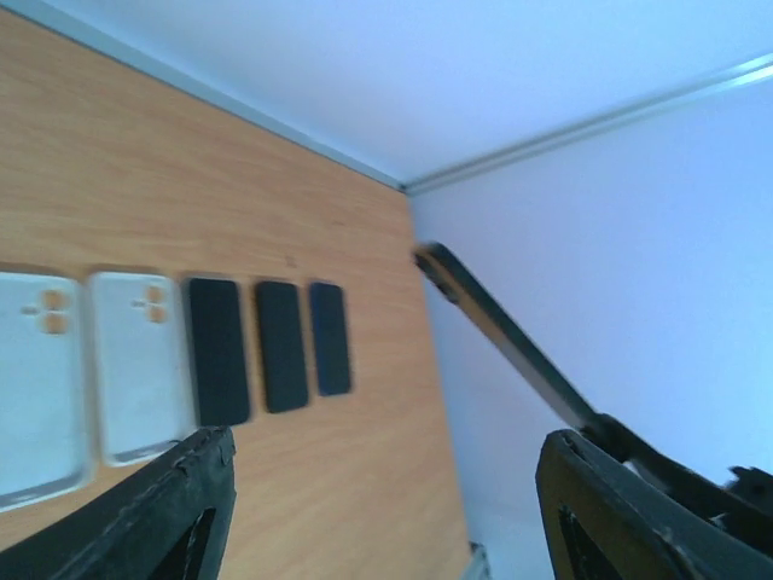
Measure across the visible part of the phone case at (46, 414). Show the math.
Actual size ~ 15.2 cm
Edges: (46, 276), (46, 498)
Apparent size = 498 - 276 = 222 px
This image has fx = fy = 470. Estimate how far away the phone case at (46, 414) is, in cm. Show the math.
Depth = focal length * actual size / apparent size = 470 * 15.2 / 222 = 32.2 cm
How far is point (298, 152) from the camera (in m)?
0.659
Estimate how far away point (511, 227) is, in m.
0.885
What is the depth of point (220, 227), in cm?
50.2
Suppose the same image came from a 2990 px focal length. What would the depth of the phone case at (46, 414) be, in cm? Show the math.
Depth = focal length * actual size / apparent size = 2990 * 15.2 / 222 = 204.7 cm
